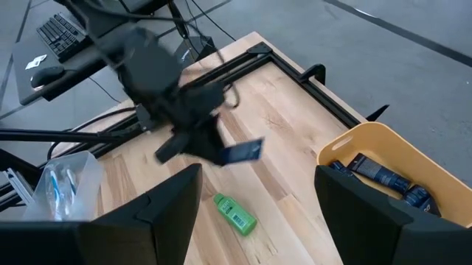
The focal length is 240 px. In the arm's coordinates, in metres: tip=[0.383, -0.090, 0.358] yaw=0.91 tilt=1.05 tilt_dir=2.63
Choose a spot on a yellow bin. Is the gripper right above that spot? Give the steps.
Yellow bin: at (371, 139)
Going straight down, the gripper lands: below the picture
Offset right in the picture ≈ 0.172 m
Offset up in the picture ≈ 0.224 m
Picture right, in the arm's axes = (cos(yaw), sin(yaw)) = (cos(0.91), sin(0.91)) = (0.614, 0.790)
Picture up, in the arm's axes = (-sin(yaw), cos(yaw)) = (-0.790, 0.614)
Move = offset right * picture right + offset up * picture up = 0.172 * (0.614, 0.790) + 0.224 * (-0.790, 0.614) = (-0.071, 0.273) m
Goal = tip + move = (0.383, -0.090) + (-0.071, 0.273) = (0.312, 0.183) m
Distance to move = sqrt((-0.071)^2 + 0.273^2) = 0.282 m
Lined up (within 0.02 m)? 0.282 >= 0.02, so no
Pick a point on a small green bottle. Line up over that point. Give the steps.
Small green bottle: at (240, 218)
Going straight down, the gripper lands: below the picture
Offset right in the picture ≈ -0.094 m
Offset up in the picture ≈ 0.101 m
Picture right, in the arm's axes = (cos(yaw), sin(yaw)) = (cos(0.91), sin(0.91)) = (0.614, 0.790)
Picture up, in the arm's axes = (-sin(yaw), cos(yaw)) = (-0.790, 0.614)
Move = offset right * picture right + offset up * picture up = -0.094 * (0.614, 0.790) + 0.101 * (-0.790, 0.614) = (-0.138, -0.012) m
Goal = tip + move = (0.383, -0.090) + (-0.138, -0.012) = (0.245, -0.102) m
Distance to move = sqrt((-0.138)^2 + (-0.012)^2) = 0.139 m
Already lined up (within 0.02 m)? 0.139 >= 0.02, so no
